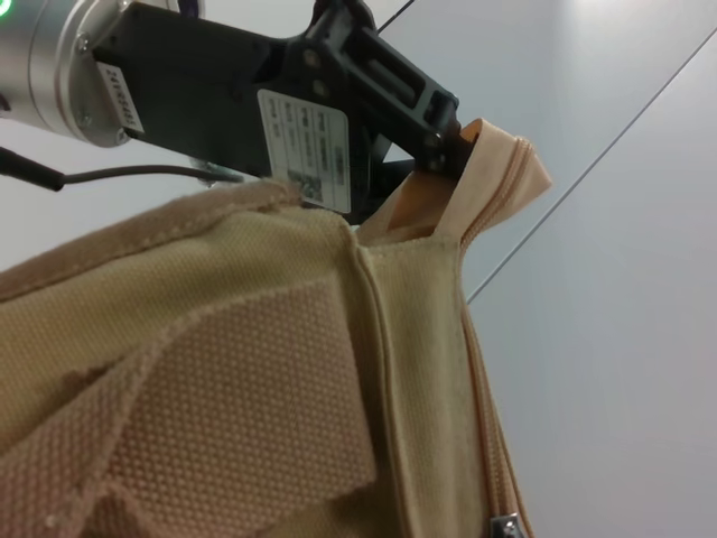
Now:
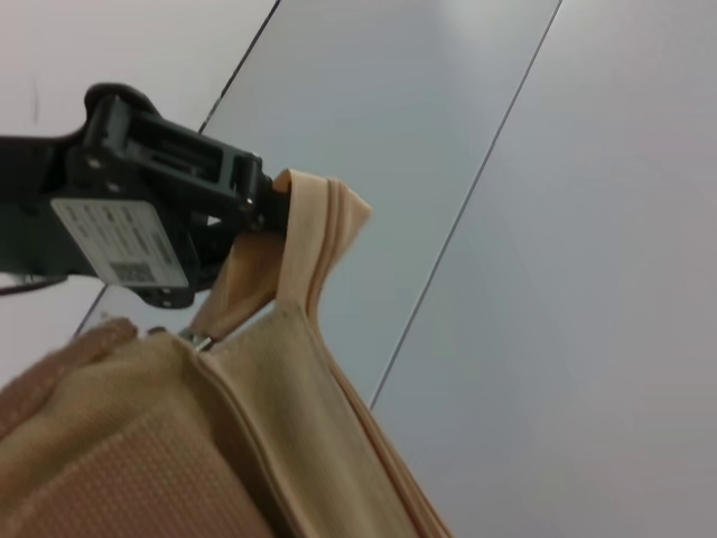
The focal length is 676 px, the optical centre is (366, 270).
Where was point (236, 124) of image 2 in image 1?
hidden
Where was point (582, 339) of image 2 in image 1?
[599, 389]
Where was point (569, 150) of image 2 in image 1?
[640, 214]
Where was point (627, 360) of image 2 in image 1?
[636, 421]
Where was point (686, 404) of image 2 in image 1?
[679, 477]
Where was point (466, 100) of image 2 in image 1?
[556, 140]
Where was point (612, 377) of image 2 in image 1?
[617, 432]
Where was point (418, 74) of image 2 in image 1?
[518, 104]
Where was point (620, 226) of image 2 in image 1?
[667, 297]
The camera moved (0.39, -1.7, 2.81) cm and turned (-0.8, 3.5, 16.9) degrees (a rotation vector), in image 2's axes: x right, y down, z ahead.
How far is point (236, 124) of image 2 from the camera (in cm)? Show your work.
Match in image 1: hidden, so can't triangulate
Estimated depth ≈ 78.3 cm
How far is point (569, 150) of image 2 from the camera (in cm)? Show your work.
Match in image 1: (640, 214)
Lens distortion: small
Without the rotation = (640, 214) rotated by (0.8, -3.5, -16.9) degrees = (565, 136)
Parallax in y = 136 − 150 = -14 px
Pixels from centre = 136 − 270 = -134 px
Depth = (focal length × move down − pixels from centre × move ahead) ÷ parallax = (676 × (-1.7) − (-134) × 2.81) ÷ (-14) = (-1149.2 − (-376.54)) ÷ (-14) = -772.66 ÷ (-14) = 55.2 cm
